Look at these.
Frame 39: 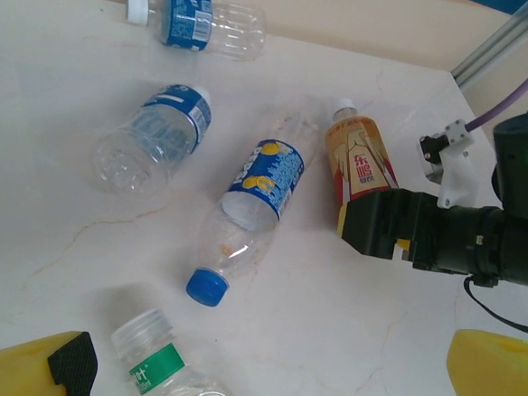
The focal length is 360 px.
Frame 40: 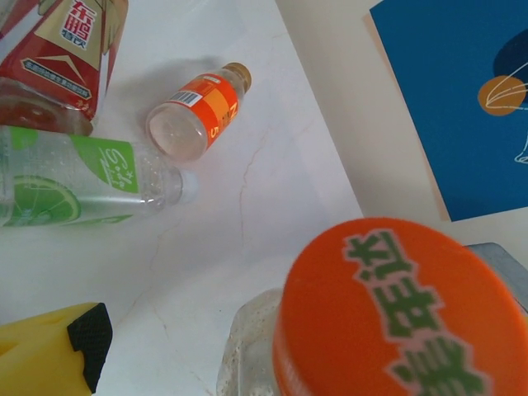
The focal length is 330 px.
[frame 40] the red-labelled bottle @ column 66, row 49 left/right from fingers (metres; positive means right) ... -0.13
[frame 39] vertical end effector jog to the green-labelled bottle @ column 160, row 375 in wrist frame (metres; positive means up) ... -0.12
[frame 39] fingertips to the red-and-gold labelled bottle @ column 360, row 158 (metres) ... 0.32
